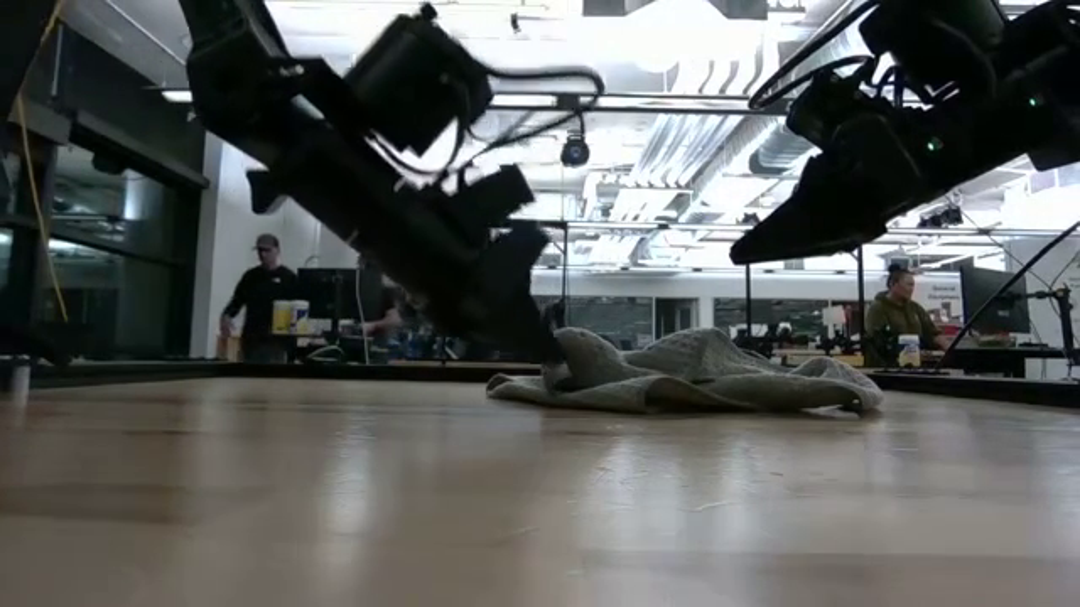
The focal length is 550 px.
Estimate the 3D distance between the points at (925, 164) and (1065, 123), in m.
0.08
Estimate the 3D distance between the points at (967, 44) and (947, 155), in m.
0.07
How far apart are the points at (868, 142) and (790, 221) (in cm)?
8.0
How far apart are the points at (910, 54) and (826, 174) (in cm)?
10.3
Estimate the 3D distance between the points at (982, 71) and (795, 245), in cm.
17.5
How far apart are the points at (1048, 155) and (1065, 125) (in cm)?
2.4
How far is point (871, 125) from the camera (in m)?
0.30
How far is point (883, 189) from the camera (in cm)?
29.8
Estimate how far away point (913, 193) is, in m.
0.30
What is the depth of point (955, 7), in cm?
34.1
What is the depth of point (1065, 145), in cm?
34.2
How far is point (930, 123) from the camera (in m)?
0.35
